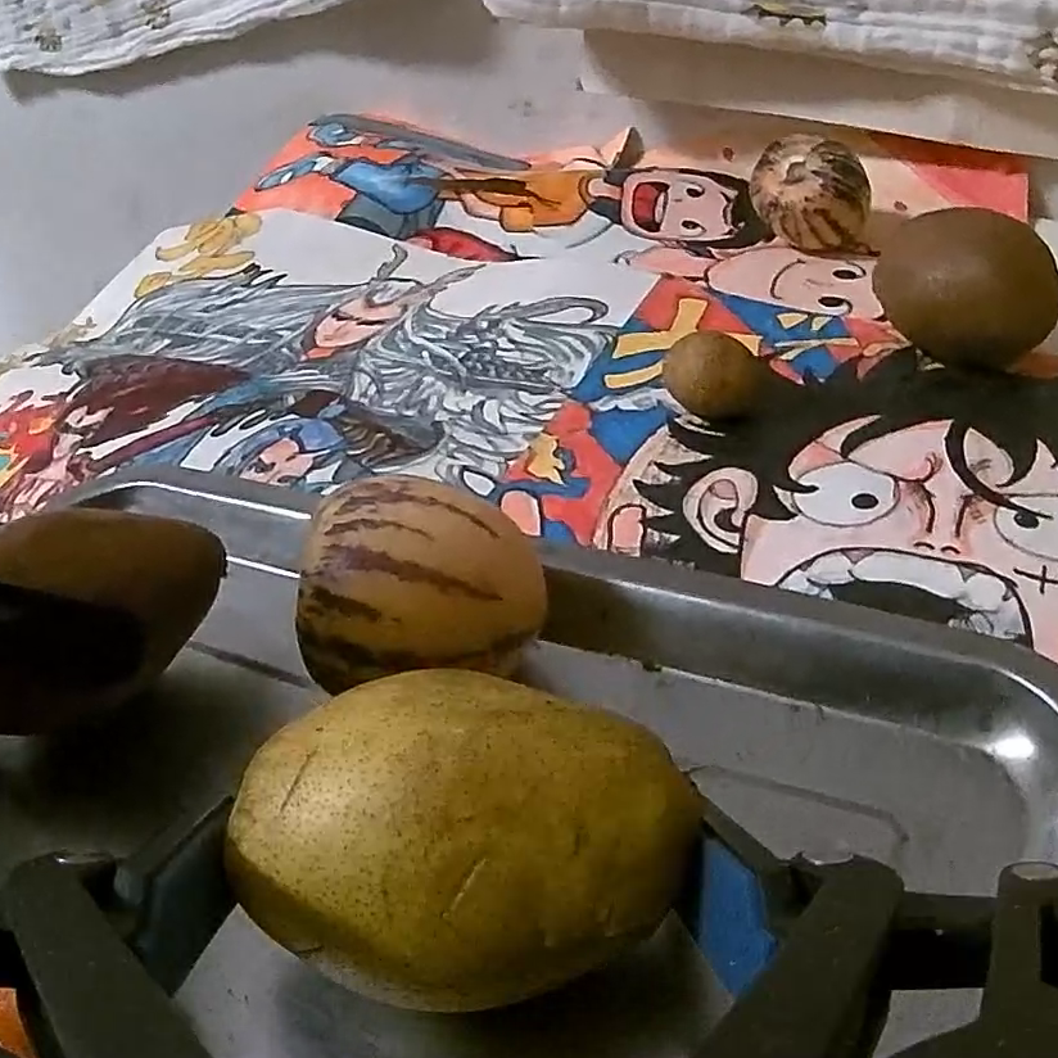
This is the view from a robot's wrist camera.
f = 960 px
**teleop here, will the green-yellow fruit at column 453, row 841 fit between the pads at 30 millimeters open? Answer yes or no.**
No

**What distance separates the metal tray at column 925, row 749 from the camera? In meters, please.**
0.175

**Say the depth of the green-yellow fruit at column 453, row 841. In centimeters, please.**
11.3

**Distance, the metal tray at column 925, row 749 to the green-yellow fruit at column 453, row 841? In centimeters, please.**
11.3

